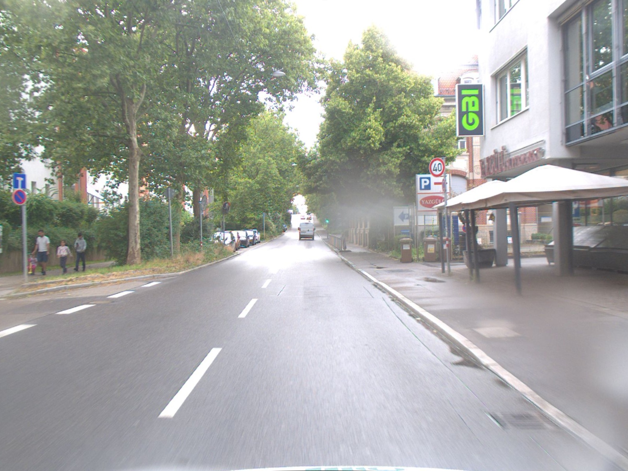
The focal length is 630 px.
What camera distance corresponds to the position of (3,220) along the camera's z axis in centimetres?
2688

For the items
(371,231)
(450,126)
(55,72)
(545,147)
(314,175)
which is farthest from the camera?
(371,231)

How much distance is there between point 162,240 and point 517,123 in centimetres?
1477

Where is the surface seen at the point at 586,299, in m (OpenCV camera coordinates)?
(5.18, 1.15, 11.96)

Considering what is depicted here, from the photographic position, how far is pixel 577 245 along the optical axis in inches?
669

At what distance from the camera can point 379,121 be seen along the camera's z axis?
38.6 meters

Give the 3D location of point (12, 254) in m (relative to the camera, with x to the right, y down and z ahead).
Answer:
(-12.50, 0.75, 26.47)

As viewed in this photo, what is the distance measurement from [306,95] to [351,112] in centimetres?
302

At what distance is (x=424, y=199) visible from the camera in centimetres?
2952

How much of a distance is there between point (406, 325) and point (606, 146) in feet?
32.2

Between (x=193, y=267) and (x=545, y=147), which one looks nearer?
(x=545, y=147)

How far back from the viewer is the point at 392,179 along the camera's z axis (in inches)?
1482

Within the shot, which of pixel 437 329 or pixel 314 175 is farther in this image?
pixel 314 175

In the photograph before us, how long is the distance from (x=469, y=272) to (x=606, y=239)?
13.6ft

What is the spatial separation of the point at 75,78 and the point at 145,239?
270 inches

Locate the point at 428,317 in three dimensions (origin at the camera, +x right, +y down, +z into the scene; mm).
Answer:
(2017, 1366, 11102)

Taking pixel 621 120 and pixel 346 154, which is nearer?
pixel 621 120

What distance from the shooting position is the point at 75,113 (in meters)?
20.4

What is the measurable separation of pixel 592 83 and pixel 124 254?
16871 millimetres

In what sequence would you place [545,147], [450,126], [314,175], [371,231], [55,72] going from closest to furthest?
[545,147]
[55,72]
[450,126]
[314,175]
[371,231]

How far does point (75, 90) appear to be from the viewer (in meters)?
20.9

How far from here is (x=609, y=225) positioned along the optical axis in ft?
65.0

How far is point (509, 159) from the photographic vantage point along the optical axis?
64.8 ft
